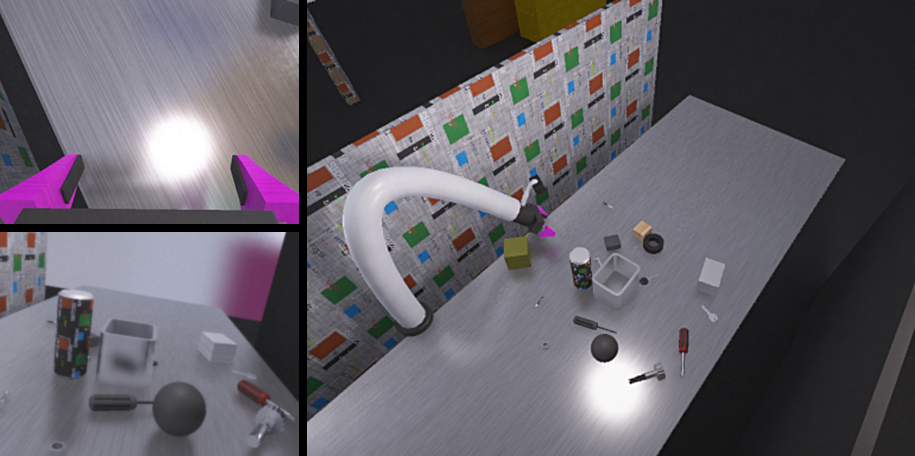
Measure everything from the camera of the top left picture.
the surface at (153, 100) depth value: 17 centimetres
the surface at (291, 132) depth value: 18 centimetres
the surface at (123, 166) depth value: 15 centimetres
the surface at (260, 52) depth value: 19 centimetres
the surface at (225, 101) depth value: 17 centimetres
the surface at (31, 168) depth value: 69 centimetres
